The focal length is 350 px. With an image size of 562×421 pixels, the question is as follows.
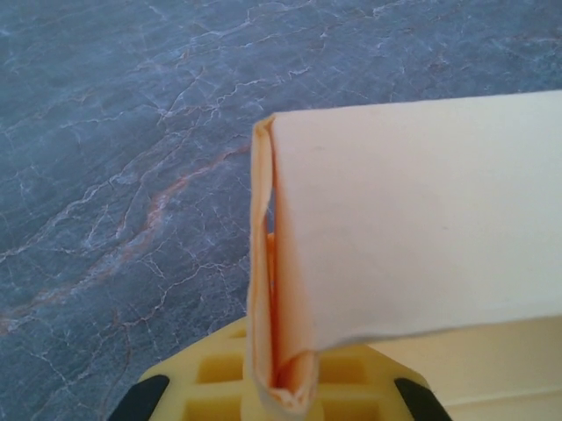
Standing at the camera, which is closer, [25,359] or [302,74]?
[25,359]

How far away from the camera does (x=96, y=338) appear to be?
13.4cm

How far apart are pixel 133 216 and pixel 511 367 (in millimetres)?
170

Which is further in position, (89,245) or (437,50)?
(437,50)

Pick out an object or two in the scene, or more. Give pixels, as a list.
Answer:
- paper box (421, 219)

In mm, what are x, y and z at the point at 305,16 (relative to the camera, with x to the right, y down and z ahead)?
(21, -142, 250)

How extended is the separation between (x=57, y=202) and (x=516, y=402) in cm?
21.1

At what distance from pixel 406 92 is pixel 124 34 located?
0.629ft

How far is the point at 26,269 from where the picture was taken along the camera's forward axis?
148mm

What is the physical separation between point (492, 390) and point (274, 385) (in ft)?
0.355

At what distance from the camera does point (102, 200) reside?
0.167 m

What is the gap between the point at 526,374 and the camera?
0.129 m

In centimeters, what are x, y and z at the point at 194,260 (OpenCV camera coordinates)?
(-3.6, 2.2, 15.2)

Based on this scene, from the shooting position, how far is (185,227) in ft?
0.525

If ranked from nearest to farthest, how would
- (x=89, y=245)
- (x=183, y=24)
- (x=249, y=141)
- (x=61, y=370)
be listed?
(x=61, y=370) → (x=89, y=245) → (x=249, y=141) → (x=183, y=24)

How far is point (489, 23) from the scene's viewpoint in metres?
0.250

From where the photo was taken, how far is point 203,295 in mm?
144

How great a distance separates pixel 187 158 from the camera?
0.181m
